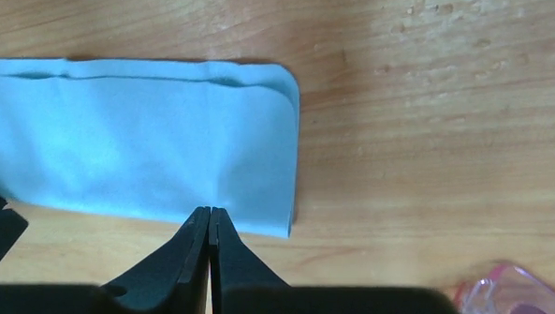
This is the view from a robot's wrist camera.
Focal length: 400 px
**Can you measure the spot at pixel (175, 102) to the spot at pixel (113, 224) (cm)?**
roughly 7.7 centimeters

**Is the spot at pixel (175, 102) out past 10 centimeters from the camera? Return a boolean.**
True

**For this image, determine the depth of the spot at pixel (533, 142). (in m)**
The spot at pixel (533, 142) sits about 0.130 meters away.

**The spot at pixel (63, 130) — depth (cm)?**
Estimated at 15.2 centimeters.

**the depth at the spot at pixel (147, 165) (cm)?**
Roughly 15.5 centimeters.

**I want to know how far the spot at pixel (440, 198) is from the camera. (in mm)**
Somewhere near 145 millimeters.

